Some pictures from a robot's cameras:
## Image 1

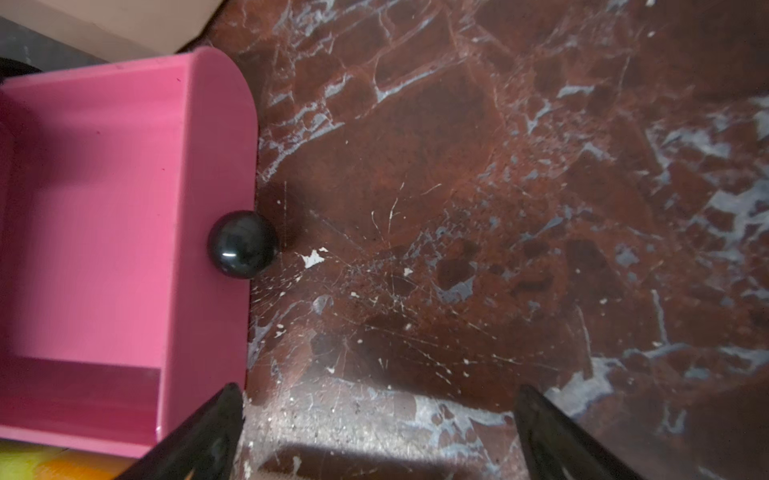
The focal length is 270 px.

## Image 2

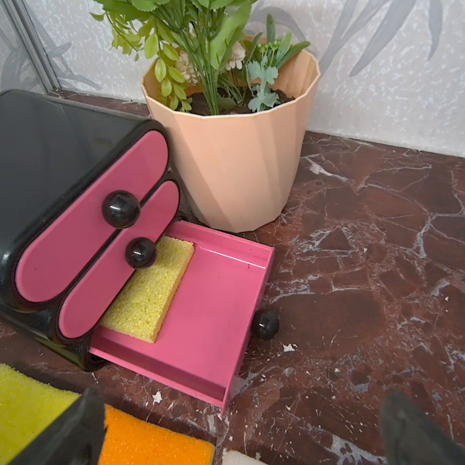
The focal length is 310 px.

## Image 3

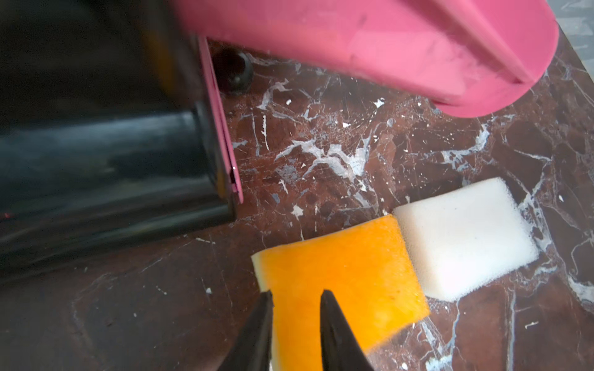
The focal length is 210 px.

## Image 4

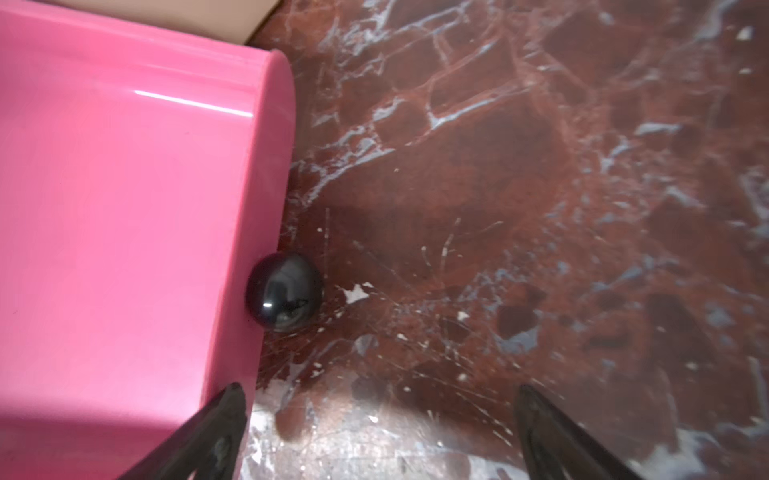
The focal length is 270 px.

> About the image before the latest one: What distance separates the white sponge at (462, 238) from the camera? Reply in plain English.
0.168 meters.
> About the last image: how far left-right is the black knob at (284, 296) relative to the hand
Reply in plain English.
Around 0.035 meters to the left.
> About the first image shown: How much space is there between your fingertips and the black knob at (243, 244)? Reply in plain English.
Distance is 0.081 meters.
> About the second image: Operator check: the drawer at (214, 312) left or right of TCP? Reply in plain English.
Hmm, left.
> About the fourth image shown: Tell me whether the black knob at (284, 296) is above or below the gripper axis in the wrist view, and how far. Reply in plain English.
Moving 0.025 meters up aligns it.
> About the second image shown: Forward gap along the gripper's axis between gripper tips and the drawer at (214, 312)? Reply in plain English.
Close to 0.211 meters.
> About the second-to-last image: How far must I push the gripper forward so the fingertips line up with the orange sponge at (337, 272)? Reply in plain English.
I'd say 0.038 meters.
